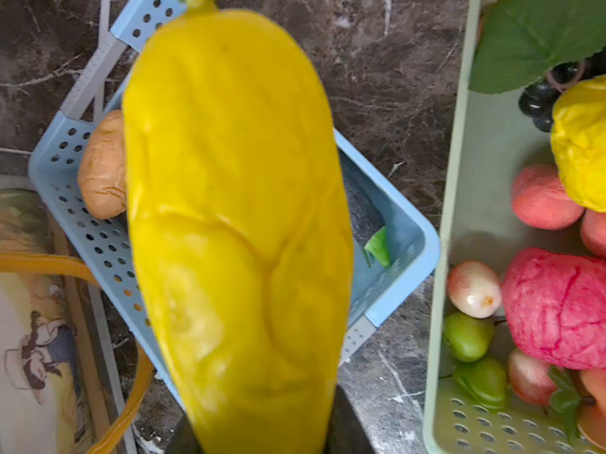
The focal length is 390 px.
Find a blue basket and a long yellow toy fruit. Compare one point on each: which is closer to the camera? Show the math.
Blue basket: at (100, 239), depth ~ 34.7 cm
Long yellow toy fruit: at (237, 233), depth ~ 5.9 cm
Comparison: 5.9 < 34.7
Closer to the camera: long yellow toy fruit
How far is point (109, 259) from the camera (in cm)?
33.8
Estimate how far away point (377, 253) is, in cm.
30.5
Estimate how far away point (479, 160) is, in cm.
29.6
